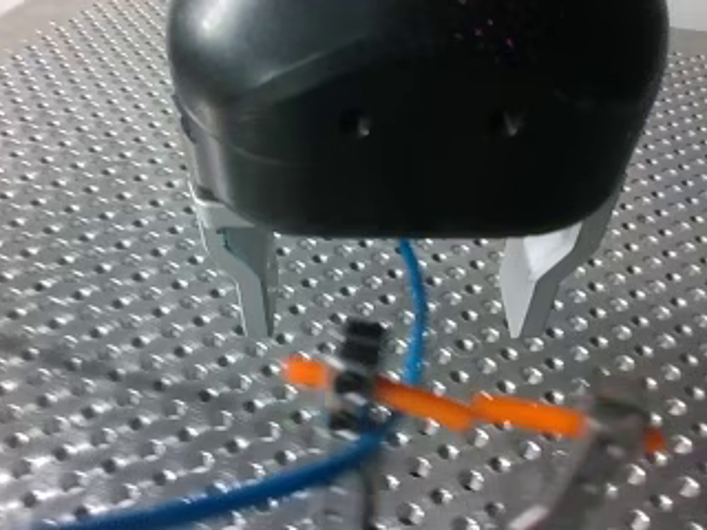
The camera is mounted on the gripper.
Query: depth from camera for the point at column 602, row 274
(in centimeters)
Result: The camera is 35.5 centimeters from the point at column 602, row 274.
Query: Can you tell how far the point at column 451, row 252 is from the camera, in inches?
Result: 14.2 inches.
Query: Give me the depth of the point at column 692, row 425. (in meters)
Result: Close to 0.283 meters.
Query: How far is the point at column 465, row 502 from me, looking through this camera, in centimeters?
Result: Somewhere near 24.6 centimeters.
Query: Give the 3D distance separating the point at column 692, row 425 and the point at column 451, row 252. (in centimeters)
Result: Roughly 13.9 centimeters in a straight line.
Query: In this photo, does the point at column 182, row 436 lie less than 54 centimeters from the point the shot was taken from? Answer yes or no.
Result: Yes
